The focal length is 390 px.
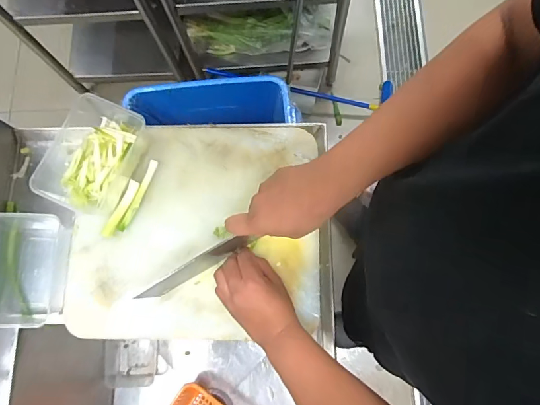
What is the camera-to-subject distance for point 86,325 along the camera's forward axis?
59.0 centimetres

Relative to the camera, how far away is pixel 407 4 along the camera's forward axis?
1.667m

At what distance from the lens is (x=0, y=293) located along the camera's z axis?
637 millimetres

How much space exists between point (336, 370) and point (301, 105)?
1213mm

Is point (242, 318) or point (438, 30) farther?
point (438, 30)

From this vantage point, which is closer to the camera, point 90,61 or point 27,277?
point 27,277

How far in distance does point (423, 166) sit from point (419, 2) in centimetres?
160.8

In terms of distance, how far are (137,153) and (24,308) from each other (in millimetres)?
314

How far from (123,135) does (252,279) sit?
1.030 ft

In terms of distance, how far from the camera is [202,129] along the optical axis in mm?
655

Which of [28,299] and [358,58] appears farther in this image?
[358,58]

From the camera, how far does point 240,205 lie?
2.024ft

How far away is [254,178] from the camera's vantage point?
628mm

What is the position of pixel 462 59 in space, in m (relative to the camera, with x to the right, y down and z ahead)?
(0.185, -0.137, 0.368)

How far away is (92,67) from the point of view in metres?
1.654

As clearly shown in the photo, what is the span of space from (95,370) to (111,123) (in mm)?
659

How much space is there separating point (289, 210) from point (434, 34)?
1730 mm

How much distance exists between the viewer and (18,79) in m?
1.530

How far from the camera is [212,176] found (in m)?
0.632

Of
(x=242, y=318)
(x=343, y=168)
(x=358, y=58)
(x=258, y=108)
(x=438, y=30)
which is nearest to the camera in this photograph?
(x=343, y=168)

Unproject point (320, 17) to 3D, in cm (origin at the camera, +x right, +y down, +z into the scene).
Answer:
(17.7, -65.0, 135.4)

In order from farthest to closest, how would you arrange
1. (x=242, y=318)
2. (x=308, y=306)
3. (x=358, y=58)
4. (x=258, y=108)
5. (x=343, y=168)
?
(x=358, y=58), (x=258, y=108), (x=308, y=306), (x=242, y=318), (x=343, y=168)

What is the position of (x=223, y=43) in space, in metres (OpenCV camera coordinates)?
(-0.169, -0.582, 1.423)
